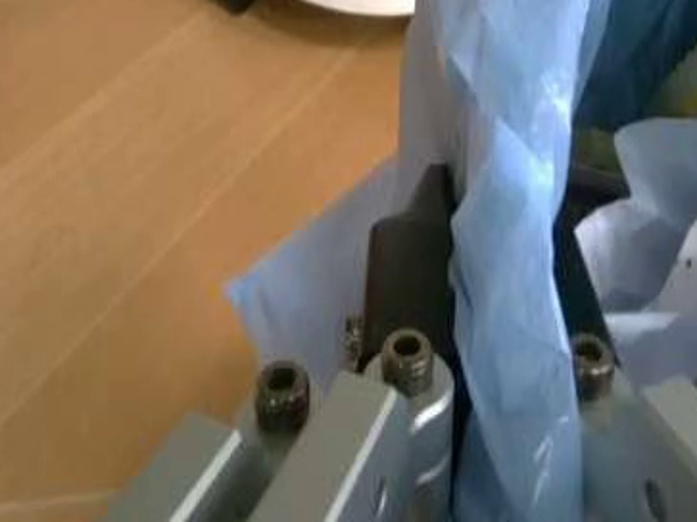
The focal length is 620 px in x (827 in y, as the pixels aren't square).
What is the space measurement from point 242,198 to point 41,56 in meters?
0.223

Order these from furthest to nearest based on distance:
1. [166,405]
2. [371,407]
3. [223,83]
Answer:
[223,83]
[166,405]
[371,407]

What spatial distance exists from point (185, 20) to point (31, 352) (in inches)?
11.43

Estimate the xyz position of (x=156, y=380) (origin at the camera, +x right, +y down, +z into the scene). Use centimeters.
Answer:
(-14.3, 6.7, 49.3)

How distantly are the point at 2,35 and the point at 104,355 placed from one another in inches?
11.07

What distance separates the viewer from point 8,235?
528 mm

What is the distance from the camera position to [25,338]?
49.5 centimetres

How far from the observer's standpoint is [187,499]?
0.078 metres

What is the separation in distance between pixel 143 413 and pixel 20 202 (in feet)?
0.591

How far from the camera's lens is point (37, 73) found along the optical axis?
0.597 metres

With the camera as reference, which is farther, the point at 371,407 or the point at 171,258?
the point at 171,258

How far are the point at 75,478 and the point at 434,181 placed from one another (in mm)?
414

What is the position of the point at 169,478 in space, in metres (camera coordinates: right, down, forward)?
(-0.022, 0.020, 0.081)

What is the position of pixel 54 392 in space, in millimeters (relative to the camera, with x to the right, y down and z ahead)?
(-212, 71, 482)

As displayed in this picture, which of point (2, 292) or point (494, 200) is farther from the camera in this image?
point (2, 292)

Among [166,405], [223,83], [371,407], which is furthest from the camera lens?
[223,83]

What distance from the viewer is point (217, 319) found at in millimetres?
519

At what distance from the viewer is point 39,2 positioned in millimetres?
633

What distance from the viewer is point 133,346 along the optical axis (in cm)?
50.2

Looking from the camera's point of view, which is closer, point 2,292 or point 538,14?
point 538,14

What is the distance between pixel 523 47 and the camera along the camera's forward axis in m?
0.097

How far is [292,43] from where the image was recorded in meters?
0.652

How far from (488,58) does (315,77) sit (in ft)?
1.813
